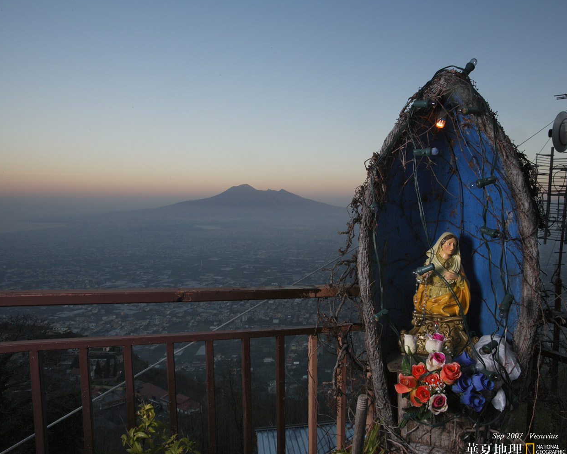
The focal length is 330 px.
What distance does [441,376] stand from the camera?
1342 mm

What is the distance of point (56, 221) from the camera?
1389 cm

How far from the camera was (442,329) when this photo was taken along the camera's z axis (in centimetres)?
165

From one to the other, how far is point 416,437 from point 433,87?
159 cm

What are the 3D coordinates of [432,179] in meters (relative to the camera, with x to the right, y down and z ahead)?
(0.83, -0.27, 1.84)

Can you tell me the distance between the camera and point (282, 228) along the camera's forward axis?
1543cm

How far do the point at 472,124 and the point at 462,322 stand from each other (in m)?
0.99

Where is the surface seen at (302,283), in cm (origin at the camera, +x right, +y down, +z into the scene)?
(10, 31, 182)

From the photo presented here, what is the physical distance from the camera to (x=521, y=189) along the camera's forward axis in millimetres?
1423

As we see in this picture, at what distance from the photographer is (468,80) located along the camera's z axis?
1.46 meters

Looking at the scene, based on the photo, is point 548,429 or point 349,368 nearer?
point 349,368

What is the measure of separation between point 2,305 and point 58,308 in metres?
6.24

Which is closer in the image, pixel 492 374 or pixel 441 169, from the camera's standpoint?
pixel 492 374

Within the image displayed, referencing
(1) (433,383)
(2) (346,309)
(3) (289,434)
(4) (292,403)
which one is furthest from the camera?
(4) (292,403)

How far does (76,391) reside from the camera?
235 inches

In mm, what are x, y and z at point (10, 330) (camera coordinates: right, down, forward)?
(-5535, 2100, 6573)

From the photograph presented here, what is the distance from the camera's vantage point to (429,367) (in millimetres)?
1416

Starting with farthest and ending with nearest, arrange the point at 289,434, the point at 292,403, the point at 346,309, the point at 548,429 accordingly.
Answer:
the point at 292,403 > the point at 548,429 > the point at 289,434 > the point at 346,309

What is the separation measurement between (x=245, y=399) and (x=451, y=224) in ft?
4.77

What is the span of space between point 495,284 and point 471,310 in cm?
25

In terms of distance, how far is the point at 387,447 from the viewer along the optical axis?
5.01 ft

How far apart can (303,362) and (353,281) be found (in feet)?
5.91

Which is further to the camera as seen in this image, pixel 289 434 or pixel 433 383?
pixel 289 434
